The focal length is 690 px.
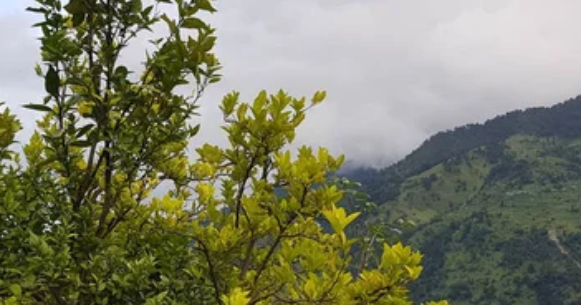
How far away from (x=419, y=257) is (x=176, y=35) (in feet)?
4.11

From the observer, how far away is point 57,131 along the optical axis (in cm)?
265

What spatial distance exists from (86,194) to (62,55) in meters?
0.71

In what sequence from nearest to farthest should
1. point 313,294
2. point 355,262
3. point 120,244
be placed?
1. point 313,294
2. point 120,244
3. point 355,262

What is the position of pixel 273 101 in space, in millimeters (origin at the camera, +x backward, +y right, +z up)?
(-2456, -59, 178)

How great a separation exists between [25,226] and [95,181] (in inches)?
21.4

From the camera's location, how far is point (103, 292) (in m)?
2.45

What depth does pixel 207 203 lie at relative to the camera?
292 centimetres

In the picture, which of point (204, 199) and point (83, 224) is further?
point (204, 199)

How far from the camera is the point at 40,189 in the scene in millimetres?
2670

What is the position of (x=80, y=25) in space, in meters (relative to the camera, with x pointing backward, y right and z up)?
(-2.75, -0.83, 0.50)

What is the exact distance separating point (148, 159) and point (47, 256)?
679 millimetres

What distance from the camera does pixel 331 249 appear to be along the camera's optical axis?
2798 millimetres

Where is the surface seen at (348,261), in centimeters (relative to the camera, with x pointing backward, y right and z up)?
(-263, 22, -42)

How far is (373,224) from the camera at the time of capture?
3.75m

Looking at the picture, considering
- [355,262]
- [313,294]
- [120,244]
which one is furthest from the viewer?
[355,262]

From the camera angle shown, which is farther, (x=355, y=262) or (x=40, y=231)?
(x=355, y=262)

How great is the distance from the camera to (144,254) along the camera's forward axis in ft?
8.91

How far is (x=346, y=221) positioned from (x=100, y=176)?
1255mm

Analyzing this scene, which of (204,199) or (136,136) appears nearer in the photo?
(136,136)

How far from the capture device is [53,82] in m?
2.60

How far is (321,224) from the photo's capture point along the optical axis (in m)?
3.12

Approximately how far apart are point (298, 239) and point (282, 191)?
222 mm
